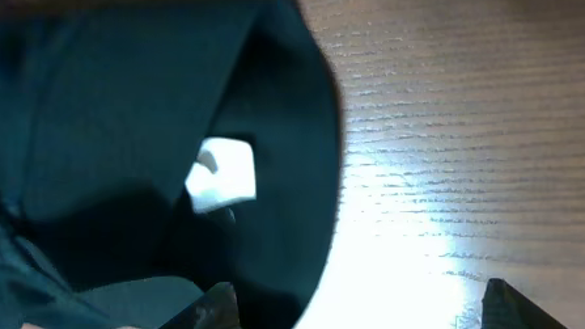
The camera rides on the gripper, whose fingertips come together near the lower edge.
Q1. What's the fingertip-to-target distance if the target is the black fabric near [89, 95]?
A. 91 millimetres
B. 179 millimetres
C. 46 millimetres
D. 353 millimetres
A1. B.

